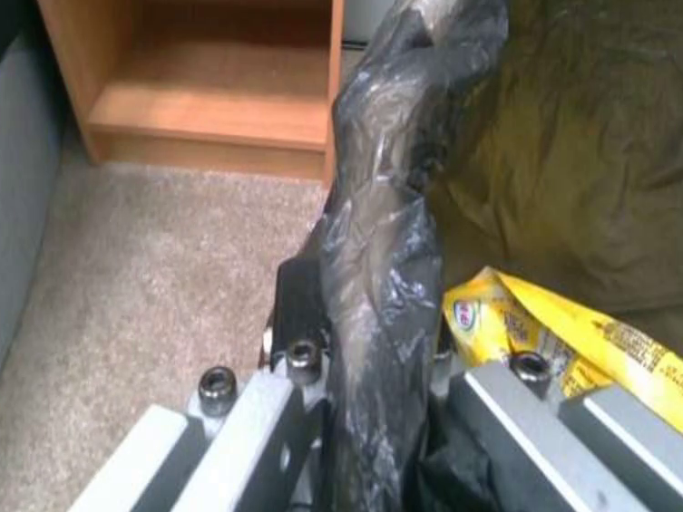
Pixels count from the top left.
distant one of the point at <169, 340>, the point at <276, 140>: The point at <276, 140>.
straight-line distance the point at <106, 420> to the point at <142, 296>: 13.6 cm.
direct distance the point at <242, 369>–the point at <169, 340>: 10.6 cm.
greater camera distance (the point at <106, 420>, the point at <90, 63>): The point at <90, 63>.
